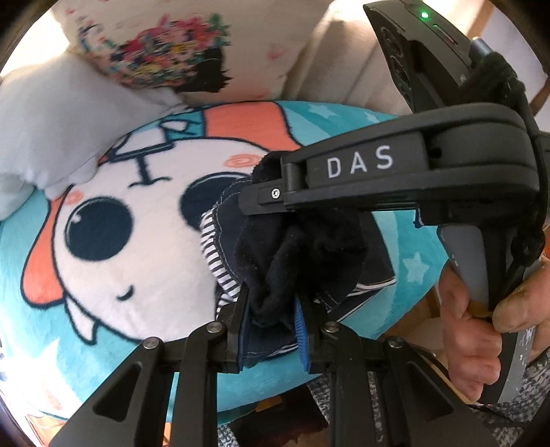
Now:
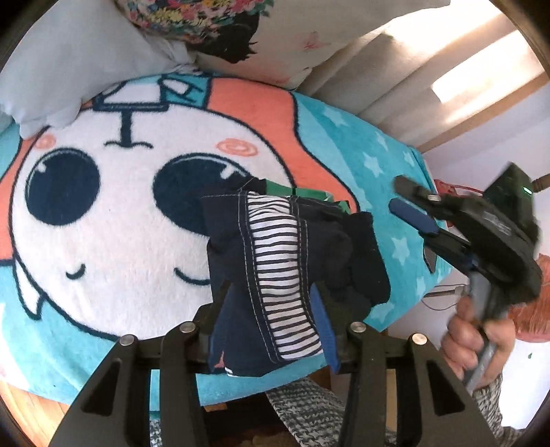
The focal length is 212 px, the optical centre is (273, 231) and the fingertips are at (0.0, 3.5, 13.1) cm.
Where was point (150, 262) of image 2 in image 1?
[191, 270]
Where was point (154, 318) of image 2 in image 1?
[203, 318]
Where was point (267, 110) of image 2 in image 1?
[259, 123]
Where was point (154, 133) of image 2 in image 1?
[169, 168]
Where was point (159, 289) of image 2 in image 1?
[203, 291]
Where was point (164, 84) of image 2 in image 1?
[164, 127]
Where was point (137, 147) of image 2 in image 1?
[157, 182]
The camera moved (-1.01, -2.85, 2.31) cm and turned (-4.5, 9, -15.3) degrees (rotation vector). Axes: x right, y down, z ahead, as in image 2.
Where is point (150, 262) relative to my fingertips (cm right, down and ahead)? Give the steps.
Match in image 1: (191, 270)
Lens distortion: noticeable, but triangulation still works here
Without the rotation = (191, 270) rotated by (4.5, -9, 15.3) degrees = (145, 226)
Parallax in y = 226 - 262 = -36 px
Pixels from centre = 226 - 231 = -5 px
Depth = (focal length * move down - pixels from centre * move ahead) / parallax = (212 * (-2.85) - (-5) * 2.31) / (-36) = (-604.2 - (-11.55)) / (-36) = -592.65 / (-36) = 16.5 cm
Right of the camera: about -11.0 cm
Down from the camera: about 2.7 cm
From the fingertips = (right, down, depth) - fingertips = (-11.0, 2.7, 16.5) - (0.0, 3.5, 13.1) = (-11.0, -0.8, 3.4) cm
Between the fingers? no
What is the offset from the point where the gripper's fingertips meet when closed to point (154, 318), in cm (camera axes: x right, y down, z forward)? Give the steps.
Match in image 1: (203, 318)
Lens distortion: too large to triangulate
Estimated depth: about 14.6 cm
Right of the camera: about -9.8 cm
Down from the camera: about 7.3 cm
From the fingertips = (right, down, depth) - fingertips = (-9.8, 7.3, 14.6) - (0.0, 3.5, 13.1) = (-9.8, 3.8, 1.5) cm
Between the fingers? no
